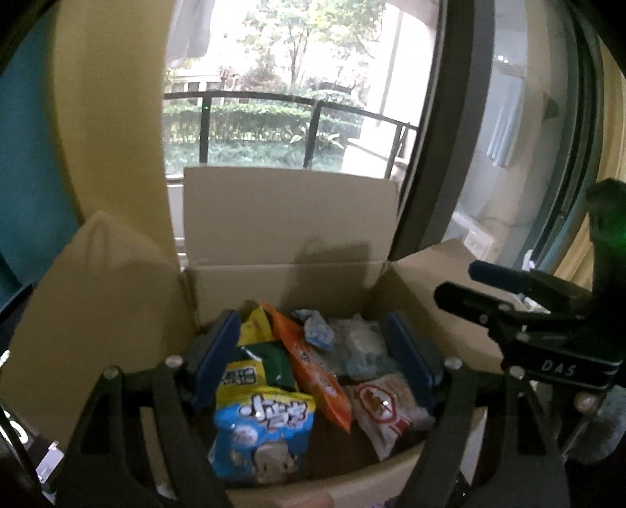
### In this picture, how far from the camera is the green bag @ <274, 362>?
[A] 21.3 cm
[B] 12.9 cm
A

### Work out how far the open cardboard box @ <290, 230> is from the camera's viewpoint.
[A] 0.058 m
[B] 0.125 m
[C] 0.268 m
C

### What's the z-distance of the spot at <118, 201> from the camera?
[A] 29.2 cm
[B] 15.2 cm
B

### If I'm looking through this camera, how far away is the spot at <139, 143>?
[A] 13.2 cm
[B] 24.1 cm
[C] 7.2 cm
A

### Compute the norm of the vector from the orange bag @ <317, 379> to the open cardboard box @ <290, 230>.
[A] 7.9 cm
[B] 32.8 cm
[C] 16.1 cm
C

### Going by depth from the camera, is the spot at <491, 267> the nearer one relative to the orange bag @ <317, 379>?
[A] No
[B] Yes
B

